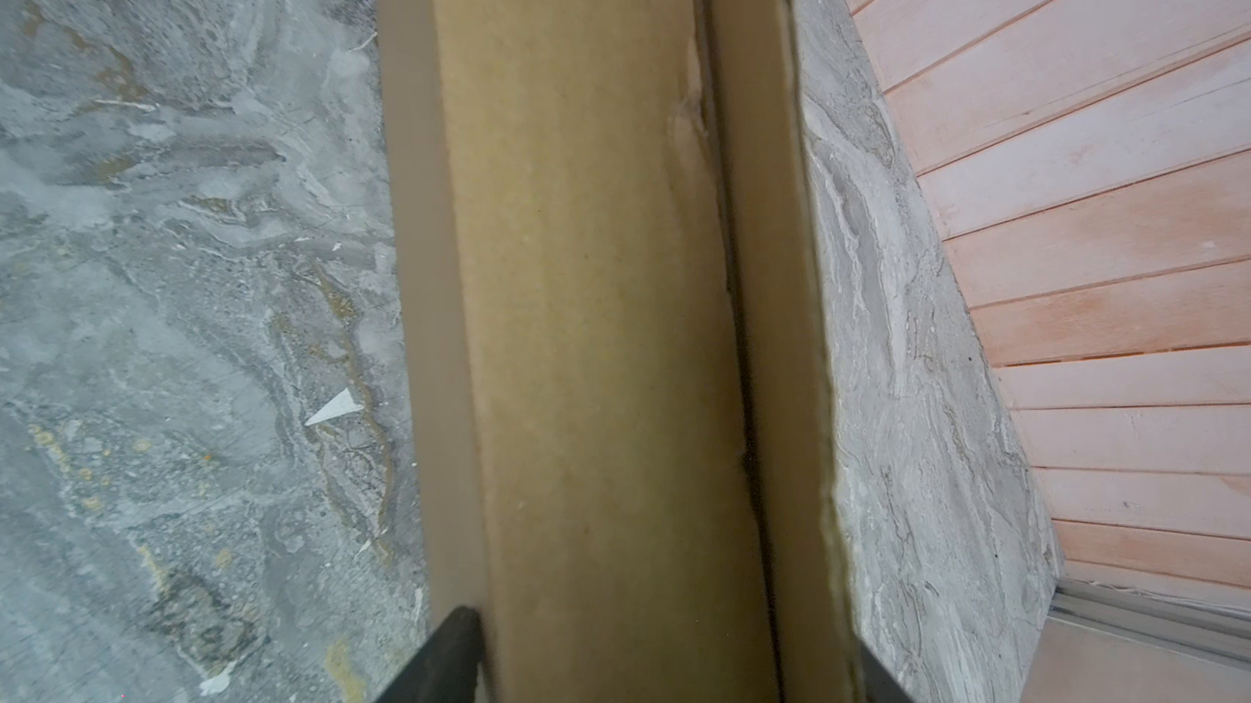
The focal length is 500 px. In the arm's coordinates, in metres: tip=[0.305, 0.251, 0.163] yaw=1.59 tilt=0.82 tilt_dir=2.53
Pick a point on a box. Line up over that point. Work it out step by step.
Box: pixel (526, 55)
Going straight down, the gripper lands at: (447, 519)
Gap right in the picture ≈ -0.026 m, ignoring height (the point only appears right of the landing spot because of the viewpoint)
Gap up in the picture ≈ 0.095 m
Picture right, in the arm's axes = (cos(yaw), sin(yaw)) = (cos(1.59), sin(1.59)) = (-0.019, 1.000)
Picture up, in the arm's axes = (-sin(yaw), cos(yaw)) = (-1.000, -0.019)
Move = gap right × picture right + gap up × picture up = -0.026 × (-0.019, 1.000) + 0.095 × (-1.000, -0.019) = (-0.095, -0.028) m
Goal = tip + move = (0.305, 0.251) + (-0.095, -0.028) = (0.210, 0.223) m
Length of the move = √((-0.095)² + (-0.028)²) = 0.099 m
Already lined up (within 0.02 m)? 0.099 ≥ 0.02, so no
